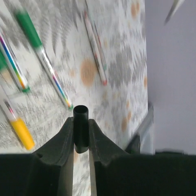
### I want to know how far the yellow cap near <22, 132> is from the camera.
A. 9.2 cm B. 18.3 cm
B.

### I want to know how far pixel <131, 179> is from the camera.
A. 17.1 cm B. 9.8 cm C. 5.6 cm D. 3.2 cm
D.

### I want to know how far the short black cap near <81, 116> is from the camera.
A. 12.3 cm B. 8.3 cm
A.

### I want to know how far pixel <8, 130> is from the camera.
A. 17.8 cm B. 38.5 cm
A.

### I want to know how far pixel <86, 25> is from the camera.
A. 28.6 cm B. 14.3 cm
A.

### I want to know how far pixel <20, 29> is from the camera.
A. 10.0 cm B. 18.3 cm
B.

